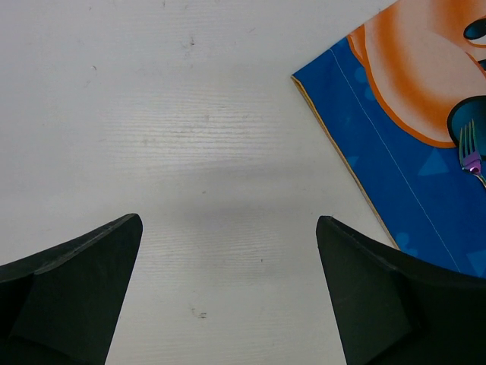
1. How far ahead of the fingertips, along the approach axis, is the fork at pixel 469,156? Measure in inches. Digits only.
5.5
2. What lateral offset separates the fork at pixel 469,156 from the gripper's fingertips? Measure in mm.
right by 246
